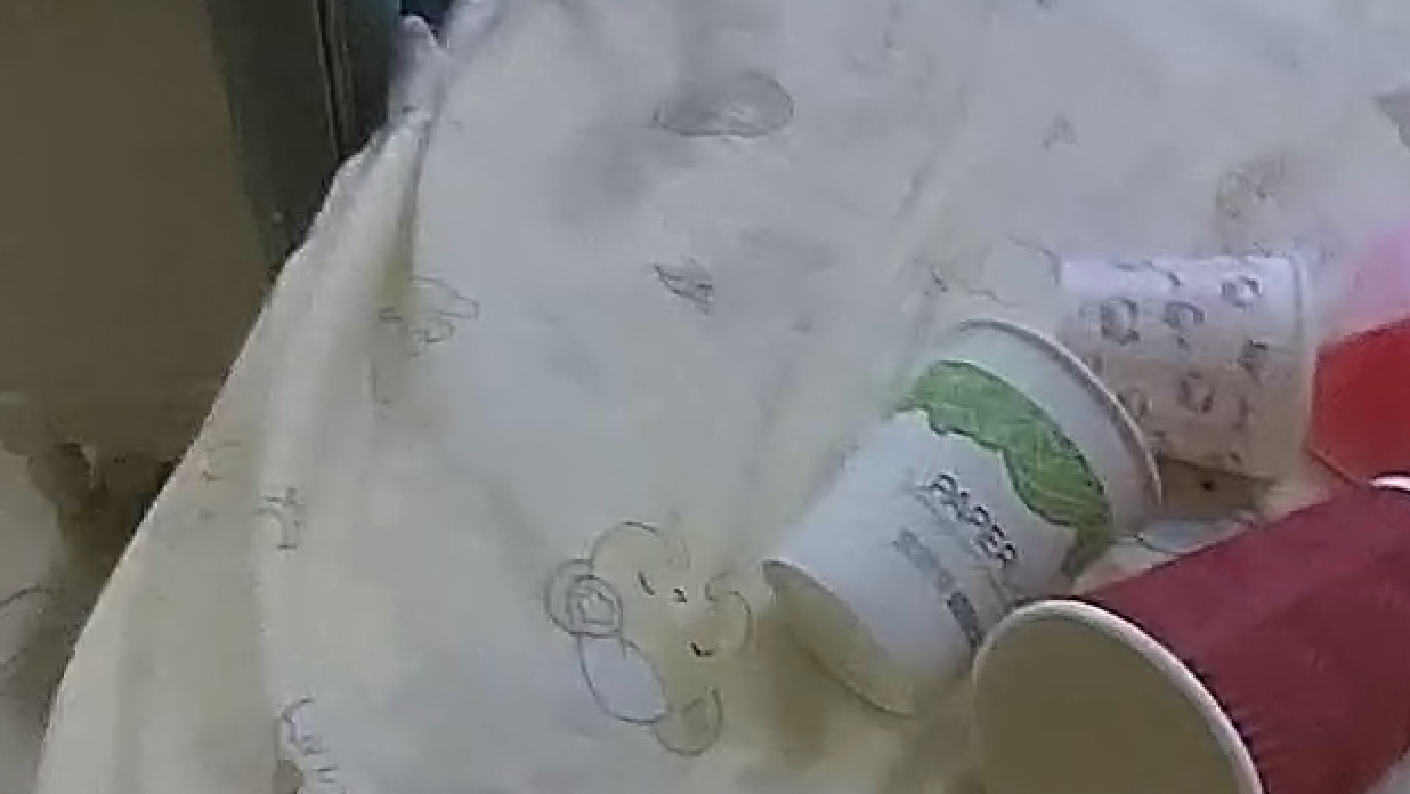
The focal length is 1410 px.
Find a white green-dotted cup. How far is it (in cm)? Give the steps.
Location: (998, 475)
Opposite edges: (798, 640), (1100, 381)
Span in pixels = √((1100 - 798)² + (640 - 381)²) = 398 px
True span ≈ 9.6 cm
Distance from the camera = focal length × true span / span in pixels = 1410 × 9.6 / 398 = 34.0 cm
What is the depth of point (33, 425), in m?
1.00
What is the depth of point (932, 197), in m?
0.51
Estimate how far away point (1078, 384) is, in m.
0.34
